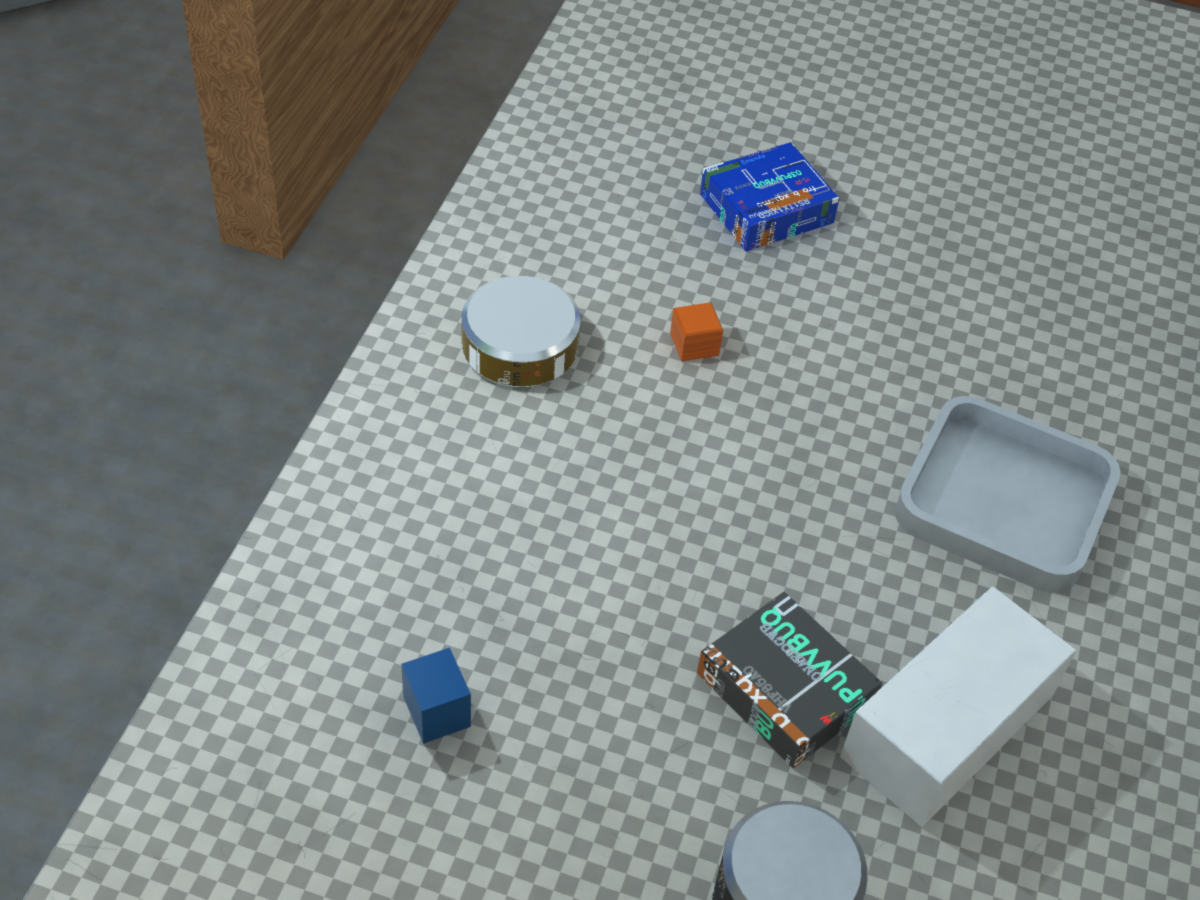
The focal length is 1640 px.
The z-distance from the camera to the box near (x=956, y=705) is 96.2 centimeters.
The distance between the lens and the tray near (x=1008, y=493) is 113.4 centimeters.
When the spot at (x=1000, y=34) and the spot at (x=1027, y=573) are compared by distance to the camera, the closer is the spot at (x=1027, y=573).
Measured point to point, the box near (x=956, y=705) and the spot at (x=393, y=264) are 146.5 centimeters apart.
